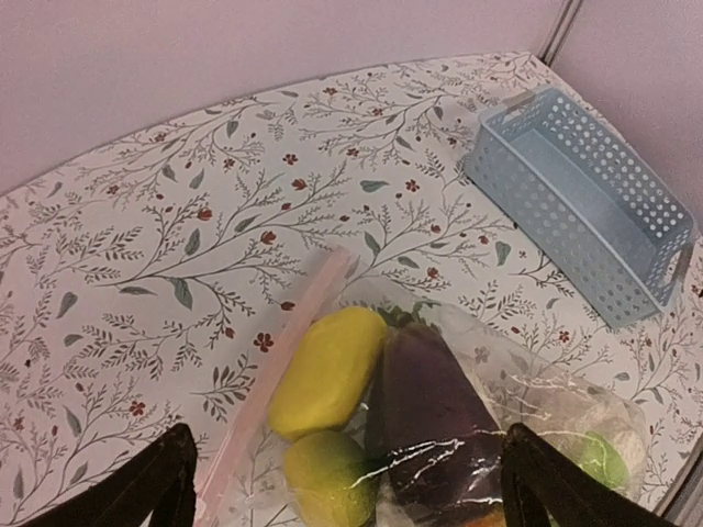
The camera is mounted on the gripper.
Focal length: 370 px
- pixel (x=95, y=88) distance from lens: 337mm.
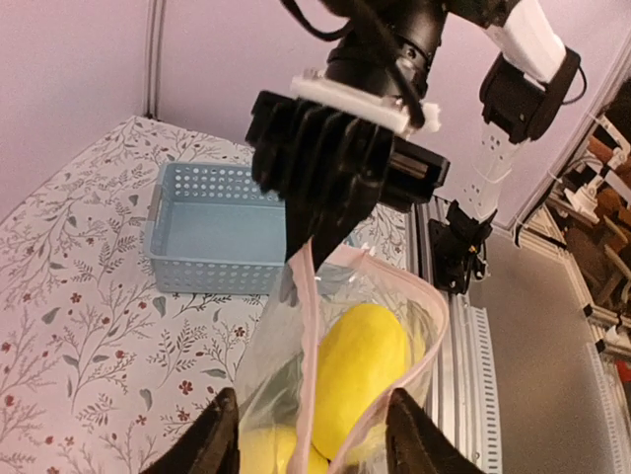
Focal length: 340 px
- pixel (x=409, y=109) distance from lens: 92mm.
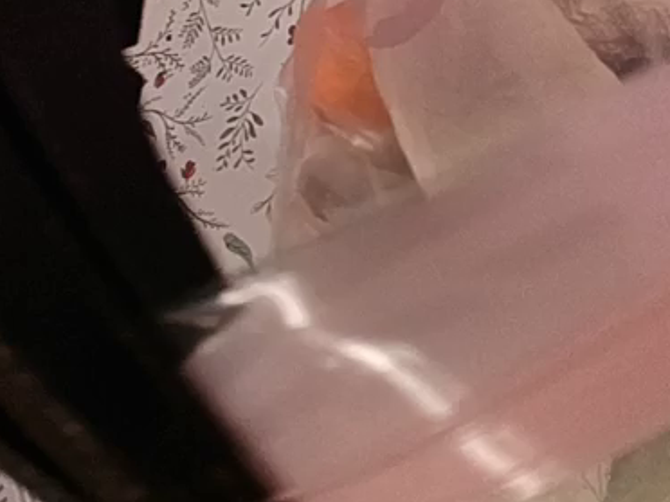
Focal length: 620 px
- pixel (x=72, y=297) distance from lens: 35mm.
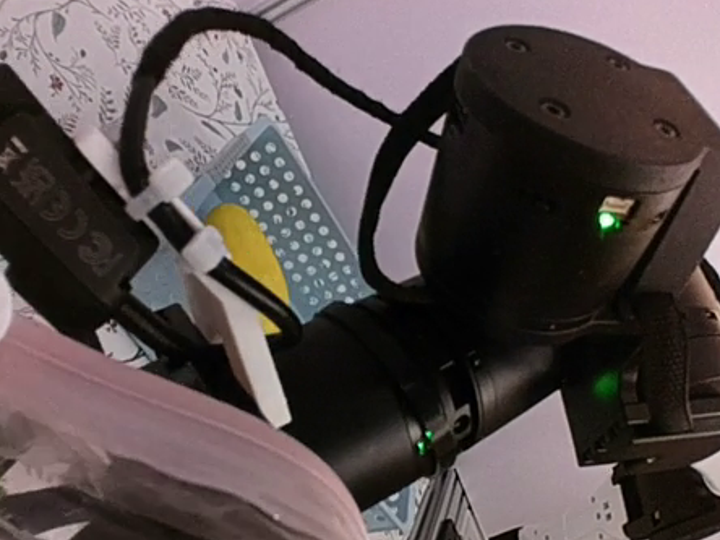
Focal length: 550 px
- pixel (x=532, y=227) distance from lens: 112mm.
